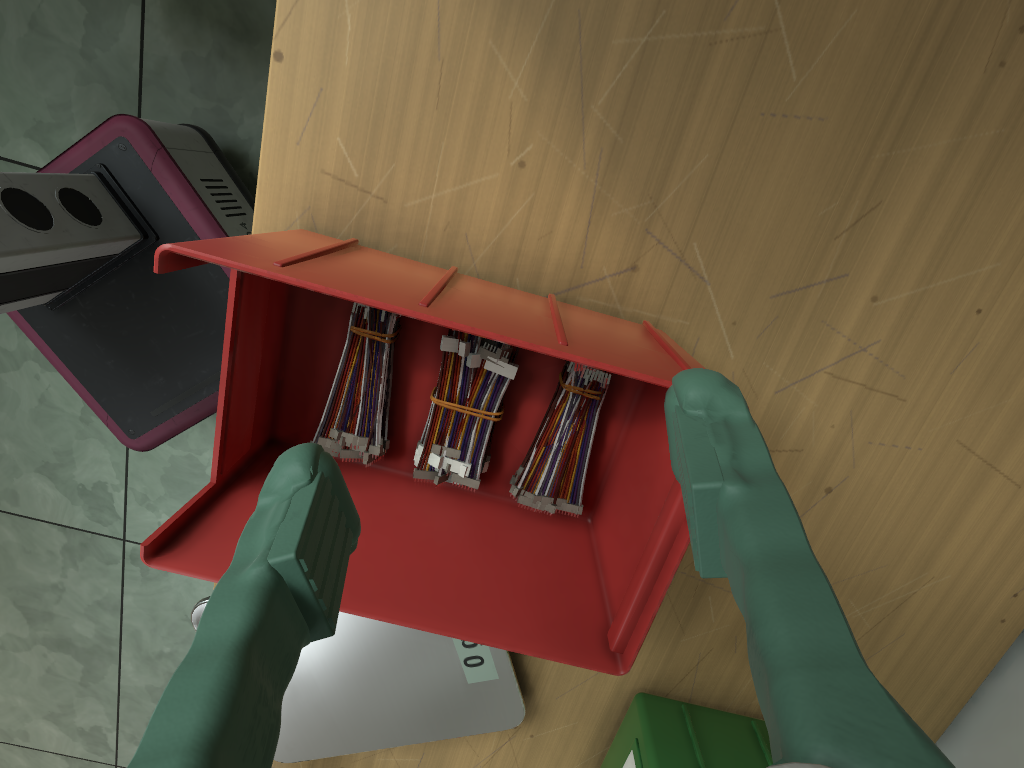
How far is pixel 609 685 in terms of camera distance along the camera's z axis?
0.432 metres

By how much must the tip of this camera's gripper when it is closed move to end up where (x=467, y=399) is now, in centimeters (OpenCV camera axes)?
(-2.4, -1.0, 18.8)

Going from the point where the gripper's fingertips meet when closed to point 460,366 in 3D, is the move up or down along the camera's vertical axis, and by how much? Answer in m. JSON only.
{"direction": "up", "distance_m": 0.029}

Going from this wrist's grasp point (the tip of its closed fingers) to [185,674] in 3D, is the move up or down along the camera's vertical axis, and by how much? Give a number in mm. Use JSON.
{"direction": "down", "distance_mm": 24}

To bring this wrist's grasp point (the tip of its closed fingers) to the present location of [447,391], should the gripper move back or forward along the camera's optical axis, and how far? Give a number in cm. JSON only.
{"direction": "forward", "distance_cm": 18.6}

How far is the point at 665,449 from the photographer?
0.283 meters

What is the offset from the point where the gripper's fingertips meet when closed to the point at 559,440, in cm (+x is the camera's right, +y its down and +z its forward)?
(3.1, 1.5, 19.4)

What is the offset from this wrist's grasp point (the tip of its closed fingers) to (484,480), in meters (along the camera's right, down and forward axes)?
(-0.017, 0.046, 0.233)

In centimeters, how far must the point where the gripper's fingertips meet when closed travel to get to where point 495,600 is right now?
17.8

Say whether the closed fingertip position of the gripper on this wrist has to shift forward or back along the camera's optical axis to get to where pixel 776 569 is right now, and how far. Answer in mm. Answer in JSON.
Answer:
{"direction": "back", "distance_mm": 59}

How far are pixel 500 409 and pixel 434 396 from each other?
0.134ft

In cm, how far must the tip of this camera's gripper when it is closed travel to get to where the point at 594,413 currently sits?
19.5

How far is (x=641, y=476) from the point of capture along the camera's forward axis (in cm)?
30.6

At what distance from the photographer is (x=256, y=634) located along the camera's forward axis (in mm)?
90

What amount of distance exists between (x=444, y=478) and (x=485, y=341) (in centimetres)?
9.2

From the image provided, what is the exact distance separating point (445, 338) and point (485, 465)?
0.087 metres

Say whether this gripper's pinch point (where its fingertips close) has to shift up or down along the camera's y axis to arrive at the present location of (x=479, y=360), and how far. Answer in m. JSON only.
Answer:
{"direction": "up", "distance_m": 0.032}

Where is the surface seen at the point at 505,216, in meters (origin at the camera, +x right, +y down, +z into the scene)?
(-0.004, -0.096, 0.312)

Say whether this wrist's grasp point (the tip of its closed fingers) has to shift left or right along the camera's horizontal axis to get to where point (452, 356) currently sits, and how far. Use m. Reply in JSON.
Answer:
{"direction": "left", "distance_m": 0.032}

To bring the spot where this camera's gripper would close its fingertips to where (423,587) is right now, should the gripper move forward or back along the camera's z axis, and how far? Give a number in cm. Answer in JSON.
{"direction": "forward", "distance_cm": 14.5}
